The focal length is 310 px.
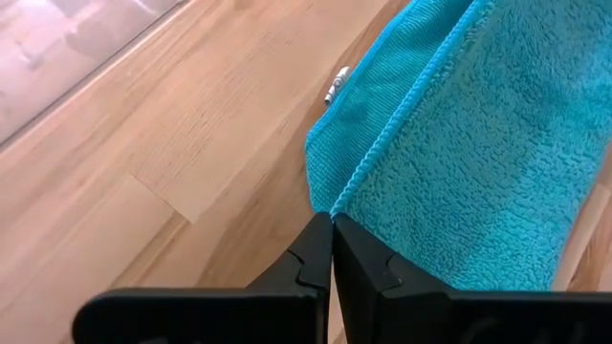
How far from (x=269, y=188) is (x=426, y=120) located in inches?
3.59

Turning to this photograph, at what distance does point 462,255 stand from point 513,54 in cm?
12.1

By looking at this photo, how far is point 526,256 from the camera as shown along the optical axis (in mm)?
165

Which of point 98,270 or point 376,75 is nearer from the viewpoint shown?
point 98,270

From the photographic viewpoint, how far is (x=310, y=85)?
0.180m

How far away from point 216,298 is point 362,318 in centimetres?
4.5

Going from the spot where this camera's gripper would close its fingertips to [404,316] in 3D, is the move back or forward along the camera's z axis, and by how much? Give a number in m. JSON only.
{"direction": "back", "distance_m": 0.062}

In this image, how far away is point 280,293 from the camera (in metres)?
0.035

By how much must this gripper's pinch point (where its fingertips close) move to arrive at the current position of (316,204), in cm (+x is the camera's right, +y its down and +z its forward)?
(-0.6, -0.4, 4.8)

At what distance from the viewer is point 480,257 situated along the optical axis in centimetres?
16.3

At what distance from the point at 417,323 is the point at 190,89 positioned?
166 mm

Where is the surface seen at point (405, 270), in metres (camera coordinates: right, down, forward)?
(0.021, 0.020, 0.065)

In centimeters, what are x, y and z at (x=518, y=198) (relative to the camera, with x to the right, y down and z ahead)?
(11.9, 1.3, 17.3)

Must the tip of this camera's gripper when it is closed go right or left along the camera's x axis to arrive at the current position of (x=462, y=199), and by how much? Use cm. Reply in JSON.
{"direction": "right", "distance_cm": 7.4}

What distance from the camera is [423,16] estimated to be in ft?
0.594

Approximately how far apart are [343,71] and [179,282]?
0.464 feet

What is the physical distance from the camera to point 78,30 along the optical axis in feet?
0.556

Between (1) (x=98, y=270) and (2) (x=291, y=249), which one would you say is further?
(1) (x=98, y=270)

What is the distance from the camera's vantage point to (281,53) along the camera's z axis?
18.3cm

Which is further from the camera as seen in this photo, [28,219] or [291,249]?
[28,219]

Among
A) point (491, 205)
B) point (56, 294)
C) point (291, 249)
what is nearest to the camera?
point (291, 249)

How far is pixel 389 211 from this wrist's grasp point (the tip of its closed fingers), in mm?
55

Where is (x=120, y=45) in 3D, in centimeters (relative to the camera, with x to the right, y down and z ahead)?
(-10.5, -7.3, 17.2)

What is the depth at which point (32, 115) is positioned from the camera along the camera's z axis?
0.157 metres

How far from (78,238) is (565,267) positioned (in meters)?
0.256

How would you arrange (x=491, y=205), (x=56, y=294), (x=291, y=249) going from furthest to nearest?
(x=491, y=205) → (x=56, y=294) → (x=291, y=249)

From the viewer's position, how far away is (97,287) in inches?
5.58
